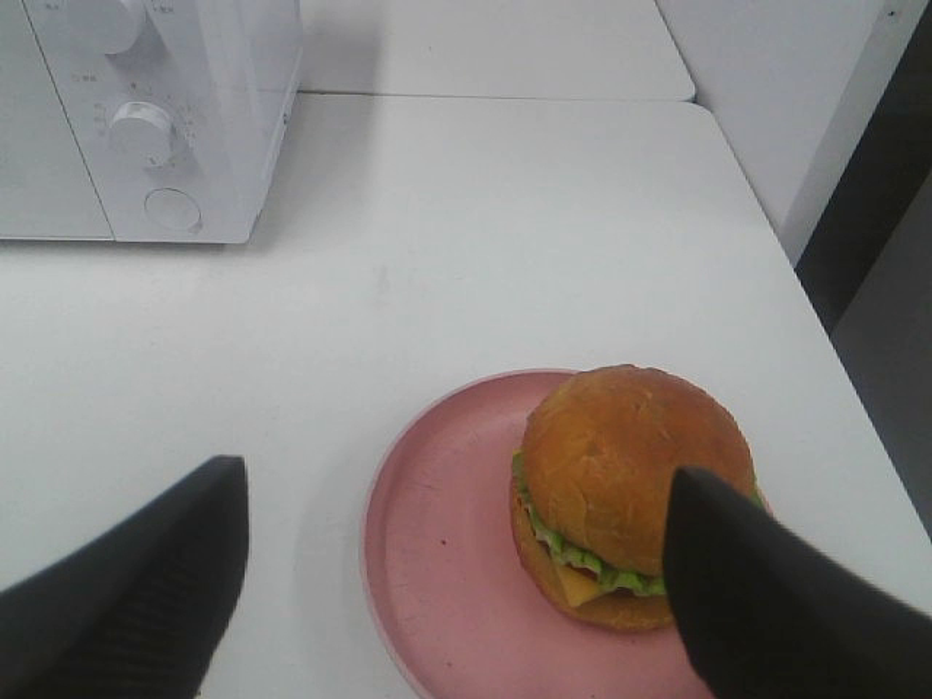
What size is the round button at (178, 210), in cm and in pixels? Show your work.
True size: about 3.5 cm
Opposite edges: (144, 207), (199, 212)
Apparent size = sqrt((199 - 144)^2 + (212 - 207)^2) = 55 px
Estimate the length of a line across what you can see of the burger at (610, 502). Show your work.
True size: about 11.8 cm
Opposite edges: (545, 596), (692, 386)
Apparent size = sqrt((692 - 545)^2 + (596 - 386)^2) = 256 px
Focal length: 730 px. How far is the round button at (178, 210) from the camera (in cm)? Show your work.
Depth = focal length * true size / apparent size = 730 * 3.5 / 55 = 46.5 cm
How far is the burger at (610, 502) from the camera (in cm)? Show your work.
Depth = focal length * true size / apparent size = 730 * 11.8 / 256 = 33.6 cm
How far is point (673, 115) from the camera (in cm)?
67.2
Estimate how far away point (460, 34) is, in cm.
76.4
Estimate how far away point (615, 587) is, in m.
0.314
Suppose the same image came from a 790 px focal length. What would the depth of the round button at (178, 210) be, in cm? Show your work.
Depth = focal length * true size / apparent size = 790 * 3.5 / 55 = 50.3 cm
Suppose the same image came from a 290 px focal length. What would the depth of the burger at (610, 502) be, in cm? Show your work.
Depth = focal length * true size / apparent size = 290 * 11.8 / 256 = 13.4 cm
